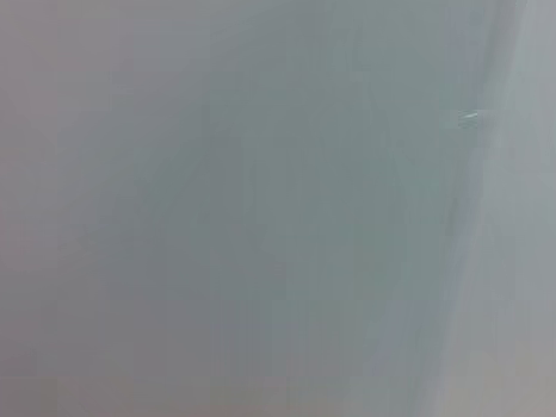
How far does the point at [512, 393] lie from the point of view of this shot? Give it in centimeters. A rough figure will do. 87 centimeters
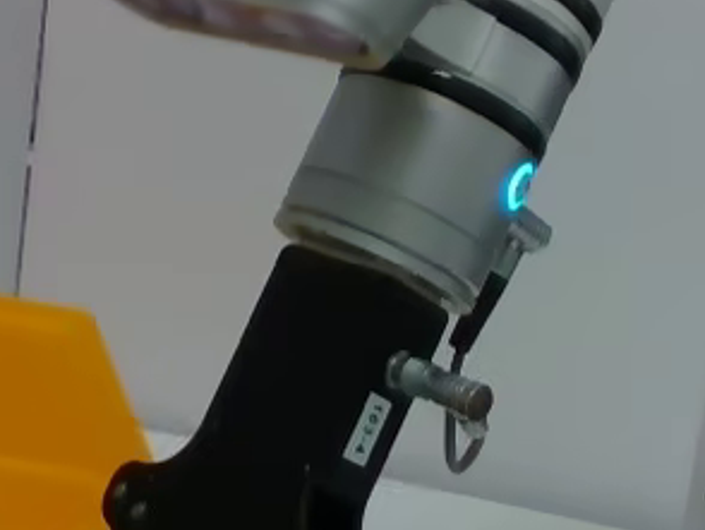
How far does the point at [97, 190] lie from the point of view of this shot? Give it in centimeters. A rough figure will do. 85 centimeters
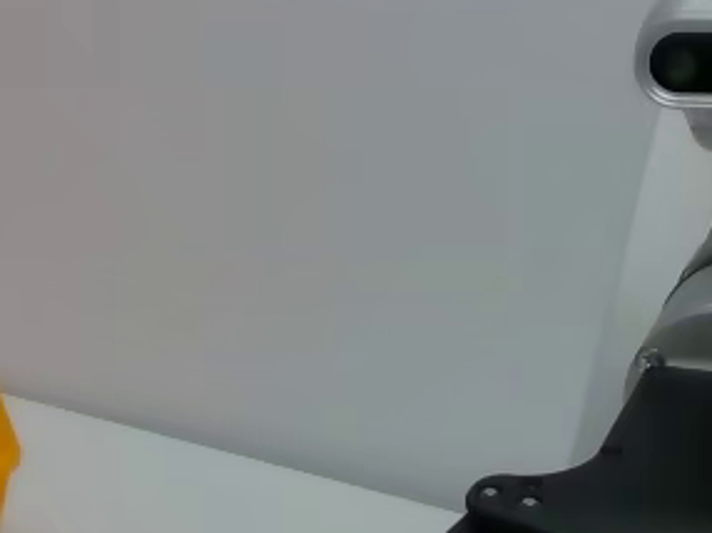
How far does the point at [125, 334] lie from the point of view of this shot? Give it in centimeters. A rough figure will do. 83 centimeters
